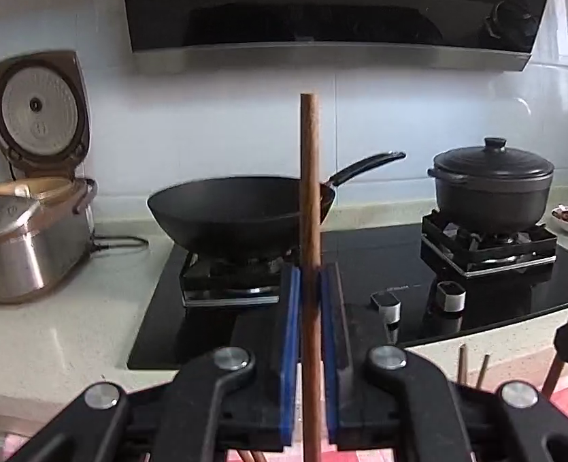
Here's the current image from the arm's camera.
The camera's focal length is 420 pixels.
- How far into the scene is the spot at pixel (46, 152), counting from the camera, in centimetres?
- about 82.4 cm
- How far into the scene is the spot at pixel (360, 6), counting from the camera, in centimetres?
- about 71.9 cm
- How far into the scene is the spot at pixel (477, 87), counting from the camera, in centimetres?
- about 95.0 cm
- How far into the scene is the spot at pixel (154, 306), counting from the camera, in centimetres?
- about 63.7 cm
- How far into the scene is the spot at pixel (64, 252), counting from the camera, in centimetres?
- about 69.7 cm
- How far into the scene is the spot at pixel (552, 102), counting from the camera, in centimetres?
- about 98.3 cm
